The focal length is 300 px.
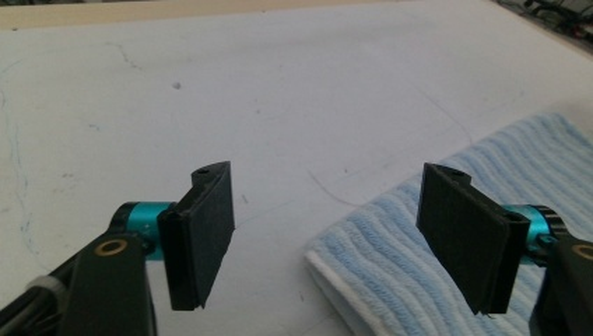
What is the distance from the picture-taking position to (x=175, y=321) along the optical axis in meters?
0.120

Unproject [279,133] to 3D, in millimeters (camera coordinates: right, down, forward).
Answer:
(-12, -22, 199)

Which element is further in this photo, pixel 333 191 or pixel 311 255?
pixel 333 191

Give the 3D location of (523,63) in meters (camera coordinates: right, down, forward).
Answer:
(0.269, -0.124, 0.357)

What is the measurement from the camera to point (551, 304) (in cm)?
6.3

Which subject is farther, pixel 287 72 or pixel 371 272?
pixel 287 72

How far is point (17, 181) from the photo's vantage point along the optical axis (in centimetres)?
14.4

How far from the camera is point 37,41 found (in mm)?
211

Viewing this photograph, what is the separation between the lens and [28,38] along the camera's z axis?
0.211 m

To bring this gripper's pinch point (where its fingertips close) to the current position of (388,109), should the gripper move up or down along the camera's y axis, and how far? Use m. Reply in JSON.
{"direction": "up", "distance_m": 0.053}

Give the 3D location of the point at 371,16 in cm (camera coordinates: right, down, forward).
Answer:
(8.8, -17.9, 35.6)

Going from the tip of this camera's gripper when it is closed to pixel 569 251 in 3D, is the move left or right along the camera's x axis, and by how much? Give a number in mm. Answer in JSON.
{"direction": "right", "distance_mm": 47}

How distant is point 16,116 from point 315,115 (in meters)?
0.177

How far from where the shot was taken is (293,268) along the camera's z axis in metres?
0.143

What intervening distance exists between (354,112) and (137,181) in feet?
0.502

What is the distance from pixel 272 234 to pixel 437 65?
261mm

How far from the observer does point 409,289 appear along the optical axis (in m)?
0.147

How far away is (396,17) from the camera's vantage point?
37.0 cm

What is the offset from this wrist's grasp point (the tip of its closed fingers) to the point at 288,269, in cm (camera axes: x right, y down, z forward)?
(-1.3, 4.0, 2.8)

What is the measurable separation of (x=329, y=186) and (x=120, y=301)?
0.138 m

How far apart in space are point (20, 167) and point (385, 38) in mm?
322

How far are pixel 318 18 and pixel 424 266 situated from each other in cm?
27.1

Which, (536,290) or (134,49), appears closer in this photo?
(536,290)

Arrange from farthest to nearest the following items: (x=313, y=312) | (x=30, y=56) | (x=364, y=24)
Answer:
1. (x=364, y=24)
2. (x=30, y=56)
3. (x=313, y=312)

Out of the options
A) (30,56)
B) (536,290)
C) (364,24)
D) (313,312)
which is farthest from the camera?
(364,24)

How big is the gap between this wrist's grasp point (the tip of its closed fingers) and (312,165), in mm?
74

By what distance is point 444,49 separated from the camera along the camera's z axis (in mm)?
336
